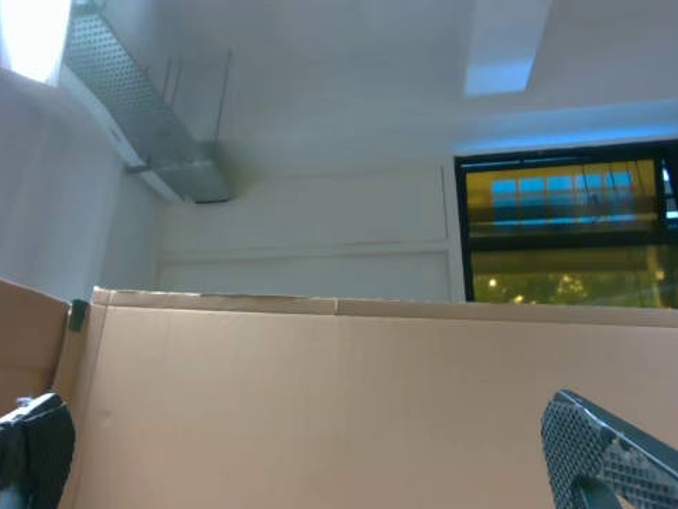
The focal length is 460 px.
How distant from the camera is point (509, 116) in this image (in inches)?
97.48

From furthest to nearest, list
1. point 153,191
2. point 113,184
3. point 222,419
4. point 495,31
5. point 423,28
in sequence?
point 153,191, point 113,184, point 423,28, point 495,31, point 222,419

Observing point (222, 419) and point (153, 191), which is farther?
point (153, 191)

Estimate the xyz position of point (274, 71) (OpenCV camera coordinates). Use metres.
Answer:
(-0.371, -1.051, 2.614)

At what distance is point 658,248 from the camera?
255.7cm

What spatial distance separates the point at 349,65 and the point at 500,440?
7.302 ft

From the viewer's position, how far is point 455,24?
2.27 meters

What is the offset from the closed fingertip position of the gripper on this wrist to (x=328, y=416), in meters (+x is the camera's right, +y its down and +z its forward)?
(-0.013, 0.254, 0.721)

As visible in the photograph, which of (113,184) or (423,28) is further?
(113,184)

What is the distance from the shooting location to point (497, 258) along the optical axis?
2.66 metres

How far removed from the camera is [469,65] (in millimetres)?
2268

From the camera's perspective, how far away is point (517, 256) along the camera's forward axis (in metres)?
2.65

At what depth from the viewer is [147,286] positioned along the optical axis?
9.212ft

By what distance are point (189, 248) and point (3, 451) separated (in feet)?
9.58

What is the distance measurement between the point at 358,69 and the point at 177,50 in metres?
1.02

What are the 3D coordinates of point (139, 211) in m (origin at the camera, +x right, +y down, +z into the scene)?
(-1.221, -0.263, 2.725)

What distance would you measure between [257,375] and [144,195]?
2.29 m

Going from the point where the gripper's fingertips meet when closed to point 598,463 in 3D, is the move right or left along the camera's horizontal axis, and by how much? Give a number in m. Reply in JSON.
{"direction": "right", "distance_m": 0.050}

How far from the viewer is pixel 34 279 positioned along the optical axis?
2.37 meters

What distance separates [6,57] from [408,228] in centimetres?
212.2

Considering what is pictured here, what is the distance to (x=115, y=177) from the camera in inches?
99.46

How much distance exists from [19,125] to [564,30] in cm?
284.2

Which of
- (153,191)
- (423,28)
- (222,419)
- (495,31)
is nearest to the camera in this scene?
(222,419)

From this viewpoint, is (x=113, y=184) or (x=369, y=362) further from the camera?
(x=113, y=184)

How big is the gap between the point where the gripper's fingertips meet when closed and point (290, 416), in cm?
77.4

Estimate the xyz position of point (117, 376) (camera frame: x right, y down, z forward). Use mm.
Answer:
(-429, 237, 860)

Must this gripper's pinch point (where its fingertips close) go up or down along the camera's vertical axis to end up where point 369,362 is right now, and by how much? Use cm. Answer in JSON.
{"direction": "down", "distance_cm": 16.4}
